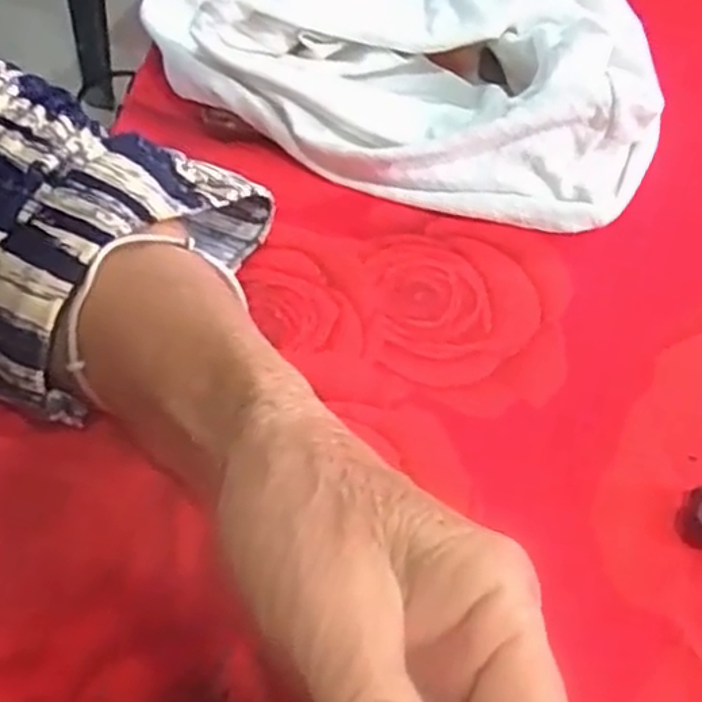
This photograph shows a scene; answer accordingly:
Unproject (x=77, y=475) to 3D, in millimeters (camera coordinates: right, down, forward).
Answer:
(-84, 40, 286)

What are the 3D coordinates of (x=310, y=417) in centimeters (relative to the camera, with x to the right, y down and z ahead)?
(-0.9, 1.7, 21.8)

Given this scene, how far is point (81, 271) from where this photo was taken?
27.0 cm

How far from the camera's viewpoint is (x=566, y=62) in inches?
12.62

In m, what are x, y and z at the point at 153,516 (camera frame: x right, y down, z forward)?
(-0.059, 0.051, 0.273)

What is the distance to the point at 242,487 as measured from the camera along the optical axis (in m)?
0.20

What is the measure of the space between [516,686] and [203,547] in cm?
12.1

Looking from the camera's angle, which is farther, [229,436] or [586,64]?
[586,64]

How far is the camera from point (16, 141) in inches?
11.89

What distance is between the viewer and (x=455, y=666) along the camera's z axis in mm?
179

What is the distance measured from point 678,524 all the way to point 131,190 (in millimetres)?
207

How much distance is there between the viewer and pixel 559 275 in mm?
318

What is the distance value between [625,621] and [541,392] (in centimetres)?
8.5

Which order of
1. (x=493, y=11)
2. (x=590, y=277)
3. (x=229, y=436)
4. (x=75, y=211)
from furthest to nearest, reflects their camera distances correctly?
(x=493, y=11) > (x=590, y=277) > (x=75, y=211) > (x=229, y=436)

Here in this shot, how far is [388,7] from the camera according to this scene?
0.37 meters

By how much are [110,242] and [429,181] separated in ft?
0.43

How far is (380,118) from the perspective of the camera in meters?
0.34

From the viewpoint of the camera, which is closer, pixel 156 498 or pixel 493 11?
pixel 156 498

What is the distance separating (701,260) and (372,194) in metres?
0.14

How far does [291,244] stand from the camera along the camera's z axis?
340 millimetres

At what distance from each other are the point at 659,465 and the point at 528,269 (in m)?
0.10

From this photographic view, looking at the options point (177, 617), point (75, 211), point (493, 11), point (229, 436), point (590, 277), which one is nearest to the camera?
point (229, 436)

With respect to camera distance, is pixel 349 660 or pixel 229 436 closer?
pixel 349 660
